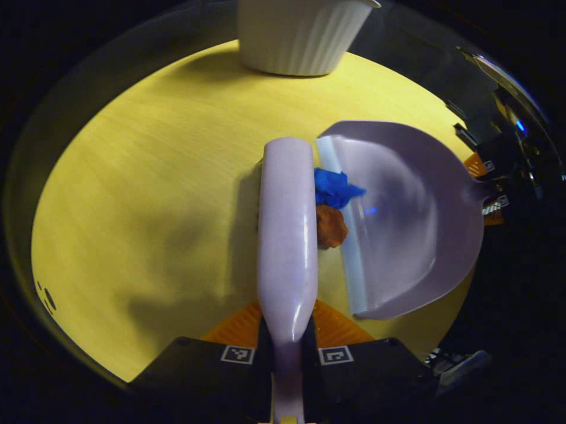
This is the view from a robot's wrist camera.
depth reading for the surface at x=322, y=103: 21.4 cm
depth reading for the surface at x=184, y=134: 18.4 cm
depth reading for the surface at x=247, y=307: 11.8 cm
